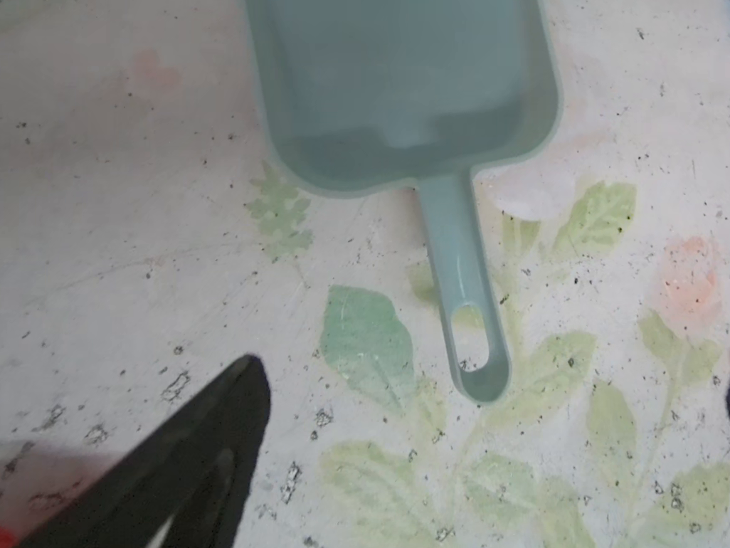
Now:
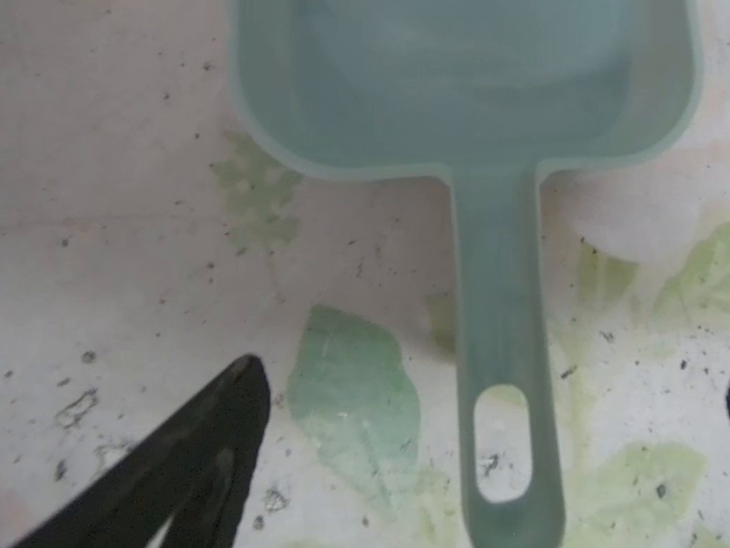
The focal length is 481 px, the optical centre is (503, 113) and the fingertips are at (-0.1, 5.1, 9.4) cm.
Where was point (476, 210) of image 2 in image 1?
[436, 205]
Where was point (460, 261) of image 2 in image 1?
[431, 236]
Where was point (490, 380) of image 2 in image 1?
[458, 303]
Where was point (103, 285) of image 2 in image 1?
[181, 300]
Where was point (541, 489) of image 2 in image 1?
[497, 365]
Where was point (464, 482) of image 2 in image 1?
[452, 366]
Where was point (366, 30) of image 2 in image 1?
[342, 94]
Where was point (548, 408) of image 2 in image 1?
[495, 322]
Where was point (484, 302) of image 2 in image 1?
[449, 259]
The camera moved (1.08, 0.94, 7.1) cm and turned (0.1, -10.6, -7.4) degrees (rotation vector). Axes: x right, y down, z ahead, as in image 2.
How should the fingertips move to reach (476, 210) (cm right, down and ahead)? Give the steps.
Same point in image 1: (436, 205)
Lens distortion: small
With the camera's turn undone = (436, 205) rotated by (-0.1, 10.6, 7.4) degrees = (514, 201)
Parallax in x = 514 - 476 = 38 px
Pixels from centre = 514 - 503 = 11 px
Depth = (focal length * move right - pixels from centre * move ahead) / parallax = (481 * 1.08 - 11 * 7.1) / 38 = (519.48 - 78.1) / 38 = 441.38 / 38 = 11.6 cm
Right of the camera = (x - centre x) * depth / focal length = (476 - 503) * 11.6 / 481 = -0.7 cm
Down from the camera = (y - centre y) * depth / focal length = (210 - 113) * 11.6 / 481 = 2.3 cm
From the fingertips = (right, down, depth) - fingertips = (-0.7, 2.3, 11.6) - (-0.1, 5.1, 9.4) = (-0.6, -2.8, 2.2) cm
Between the fingers? no
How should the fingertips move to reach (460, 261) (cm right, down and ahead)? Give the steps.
Same point in image 1: (431, 236)
Lens distortion: small
With the camera's turn undone = (431, 236) rotated by (-0.1, 10.6, 7.4) degrees = (505, 231)
Parallax in x = 505 - 460 = 45 px
Pixels from centre = 505 - 503 = 2 px
Depth = (focal length * move right - pixels from centre * move ahead) / parallax = (481 * 1.08 - 2 * 7.1) / 45 = (519.48 - 14.2) / 45 = 505.28 / 45 = 11.2 cm
Right of the camera ~ -1.0 cm
Down from the camera ~ 3.2 cm
From the fingertips = (right, down, depth) - fingertips = (-1.0, 3.2, 11.2) - (-0.1, 5.1, 9.4) = (-0.9, -1.9, 1.8) cm
Between the fingers? no
